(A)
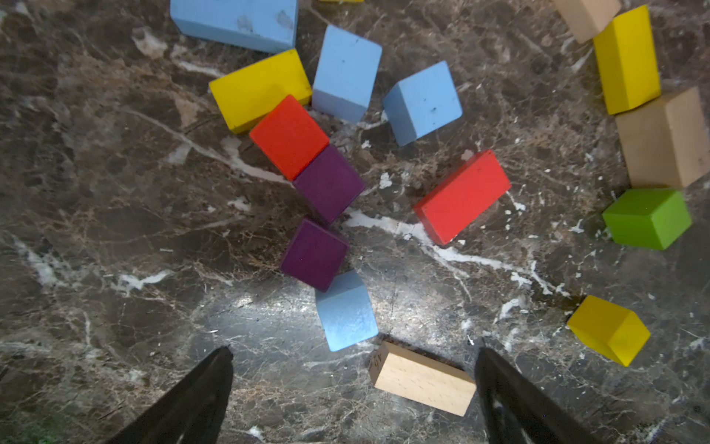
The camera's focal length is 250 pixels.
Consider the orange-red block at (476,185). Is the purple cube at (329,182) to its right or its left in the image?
Left.

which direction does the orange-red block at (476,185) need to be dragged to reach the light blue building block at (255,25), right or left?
Left.

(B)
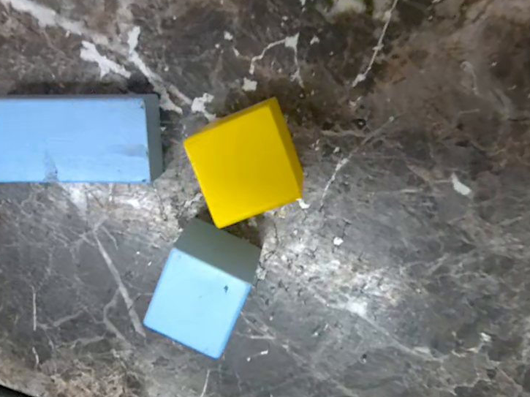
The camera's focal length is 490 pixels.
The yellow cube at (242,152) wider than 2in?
No.

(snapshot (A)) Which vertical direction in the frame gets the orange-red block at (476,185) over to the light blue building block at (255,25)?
Up.

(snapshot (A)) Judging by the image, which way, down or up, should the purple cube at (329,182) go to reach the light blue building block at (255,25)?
Up.

